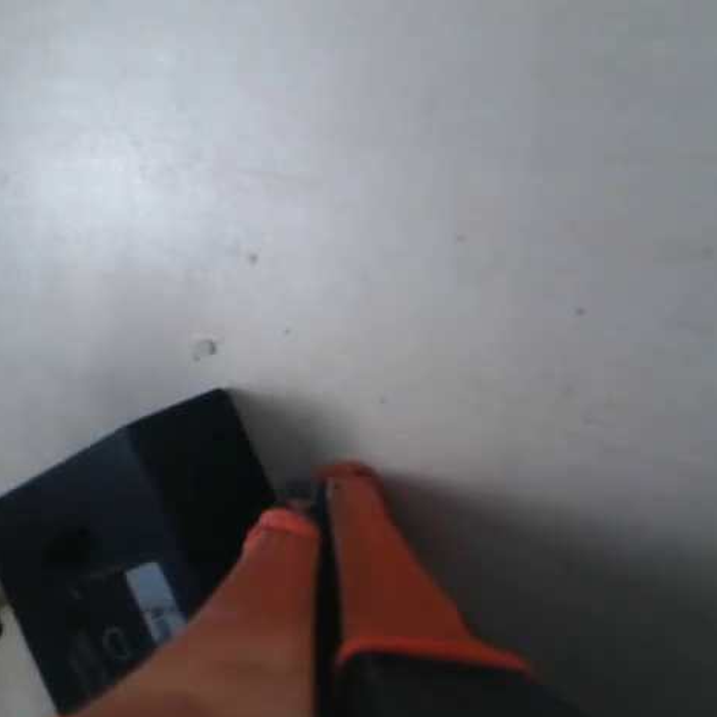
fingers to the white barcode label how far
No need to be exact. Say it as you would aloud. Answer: Three centimetres
